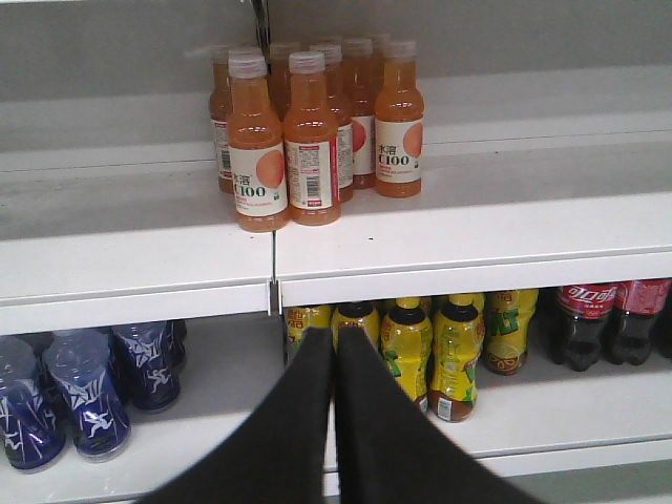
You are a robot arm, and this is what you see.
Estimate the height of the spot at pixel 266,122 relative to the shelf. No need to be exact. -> About 130 millimeters.
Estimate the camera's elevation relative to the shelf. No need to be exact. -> About 288 millimeters.
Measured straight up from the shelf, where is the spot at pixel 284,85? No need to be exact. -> About 158 millimeters.
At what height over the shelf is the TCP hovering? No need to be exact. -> About 205 millimeters.
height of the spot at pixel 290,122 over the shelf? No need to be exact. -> About 126 millimeters.
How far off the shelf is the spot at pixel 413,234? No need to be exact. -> About 0 millimeters.
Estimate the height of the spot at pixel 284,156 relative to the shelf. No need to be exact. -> About 83 millimeters.
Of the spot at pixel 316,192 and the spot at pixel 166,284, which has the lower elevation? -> The spot at pixel 166,284.
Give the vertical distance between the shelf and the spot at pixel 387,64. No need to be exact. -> About 169 millimeters.
